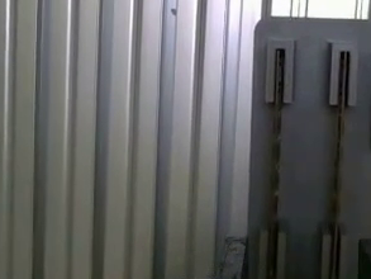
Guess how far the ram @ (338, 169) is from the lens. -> 0.289 m
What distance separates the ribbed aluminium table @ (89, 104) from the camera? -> 0.325 m
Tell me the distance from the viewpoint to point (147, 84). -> 0.315 m
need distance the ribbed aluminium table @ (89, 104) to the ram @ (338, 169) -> 0.159 m
